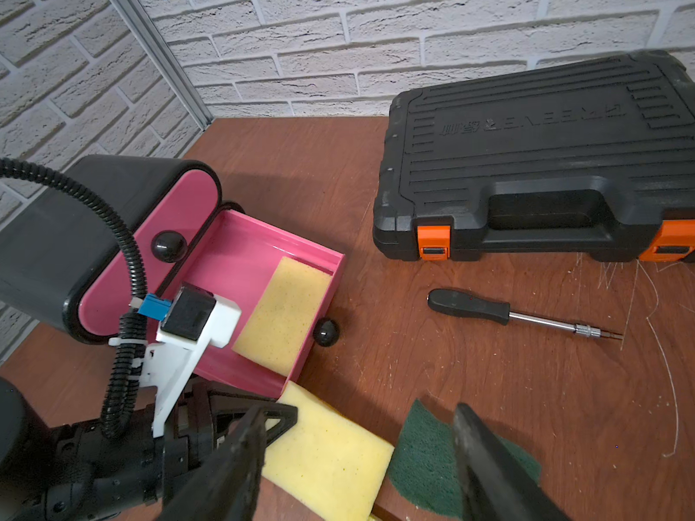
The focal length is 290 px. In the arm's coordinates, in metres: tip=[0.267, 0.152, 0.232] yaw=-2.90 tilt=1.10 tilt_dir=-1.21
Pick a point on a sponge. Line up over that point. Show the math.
Sponge: at (327, 462)
Spot straight below the gripper: (416, 460)
Offset right in the image ≈ -0.079 m
Offset up in the image ≈ -0.001 m
Image right, in the arm's axes = (cos(yaw), sin(yaw)) = (cos(-2.90), sin(-2.90)) = (-0.971, -0.239)
Image up, in the arm's axes = (-sin(yaw), cos(yaw)) = (0.239, -0.971)
Move = offset right × image right + offset up × image up = -0.079 × (-0.971, -0.239) + (-0.001) × (0.239, -0.971) = (0.076, 0.020) m
Target = tip + move = (0.267, 0.152) + (0.076, 0.020) = (0.343, 0.172) m
Distance to move = √(0.076² + 0.020²) = 0.079 m
Lined up before the move (within 0.02 m)? 0.079 ≥ 0.02, so no
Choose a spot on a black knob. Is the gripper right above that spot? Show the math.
Black knob: at (167, 243)
Spot straight below the gripper: (416, 460)
Offset right in the image ≈ -0.213 m
Offset up in the image ≈ 0.162 m
Image right, in the arm's axes = (cos(yaw), sin(yaw)) = (cos(-2.90), sin(-2.90)) = (-0.971, -0.239)
Image up, in the arm's axes = (-sin(yaw), cos(yaw)) = (0.239, -0.971)
Move = offset right × image right + offset up × image up = -0.213 × (-0.971, -0.239) + 0.162 × (0.239, -0.971) = (0.246, -0.106) m
Target = tip + move = (0.267, 0.152) + (0.246, -0.106) = (0.513, 0.046) m
Distance to move = √(0.246² + (-0.106)²) = 0.268 m
Lined up (within 0.02 m)? 0.268 ≥ 0.02, so no
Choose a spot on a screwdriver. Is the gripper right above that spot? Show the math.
Screwdriver: at (451, 302)
Spot straight below the gripper: (416, 460)
Offset right in the image ≈ 0.053 m
Offset up in the image ≈ 0.137 m
Image right, in the arm's axes = (cos(yaw), sin(yaw)) = (cos(-2.90), sin(-2.90)) = (-0.971, -0.239)
Image up, in the arm's axes = (-sin(yaw), cos(yaw)) = (0.239, -0.971)
Move = offset right × image right + offset up × image up = 0.053 × (-0.971, -0.239) + 0.137 × (0.239, -0.971) = (-0.019, -0.146) m
Target = tip + move = (0.267, 0.152) + (-0.019, -0.146) = (0.248, 0.006) m
Distance to move = √((-0.019)² + (-0.146)²) = 0.147 m
Lined up (within 0.02 m)? 0.147 ≥ 0.02, so no
